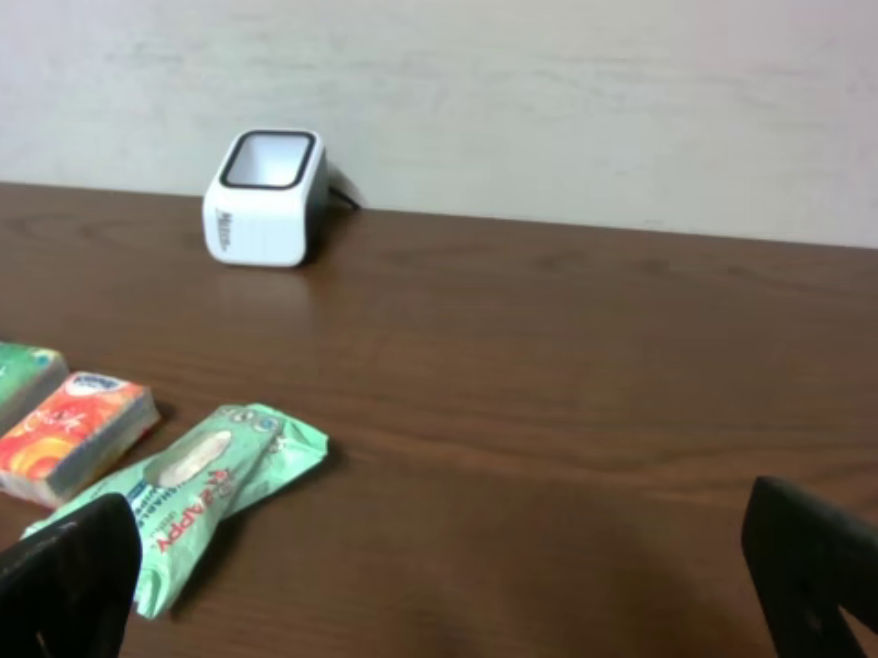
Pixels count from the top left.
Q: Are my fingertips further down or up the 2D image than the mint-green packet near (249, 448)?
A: down
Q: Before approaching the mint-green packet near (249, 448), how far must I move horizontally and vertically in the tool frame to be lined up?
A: left: 90 mm; down: 105 mm
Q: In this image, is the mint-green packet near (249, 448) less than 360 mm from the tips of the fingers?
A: yep
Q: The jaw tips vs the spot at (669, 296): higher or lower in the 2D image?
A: lower
